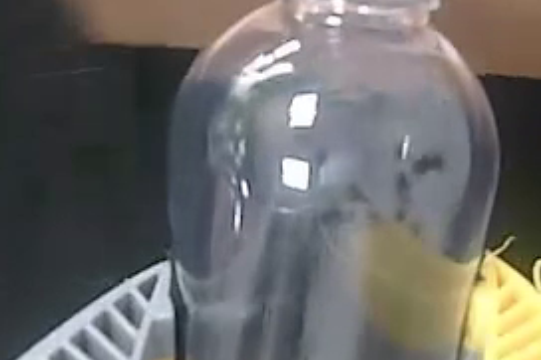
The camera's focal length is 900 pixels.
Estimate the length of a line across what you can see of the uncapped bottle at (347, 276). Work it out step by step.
Physical size ≈ 4.0 cm
Edges: (171, 261), (474, 288)
Size in pixels = √((474 − 171)² + (288 − 261)²) = 304 px
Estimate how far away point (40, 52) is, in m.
0.195
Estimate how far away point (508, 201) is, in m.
0.193
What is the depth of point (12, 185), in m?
0.189
